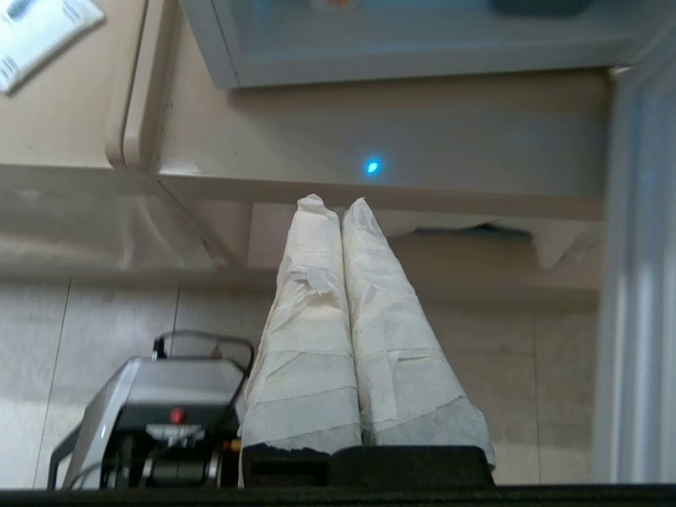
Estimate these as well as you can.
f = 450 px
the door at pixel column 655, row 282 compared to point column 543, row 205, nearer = the door at pixel column 655, row 282
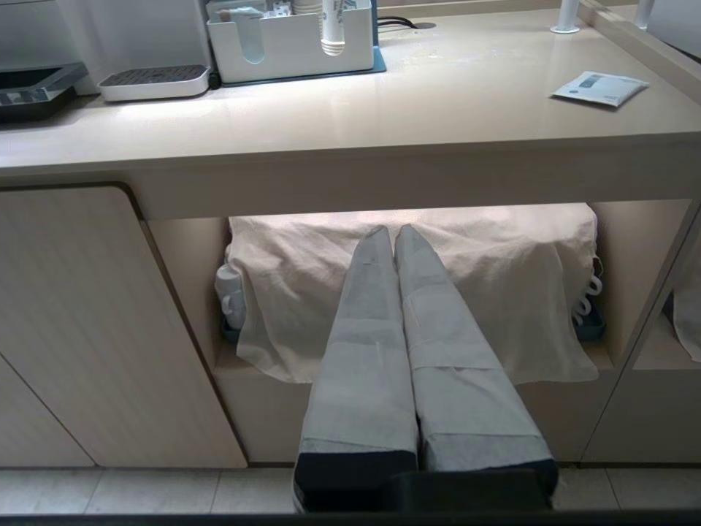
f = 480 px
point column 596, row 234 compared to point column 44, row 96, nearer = point column 44, row 96
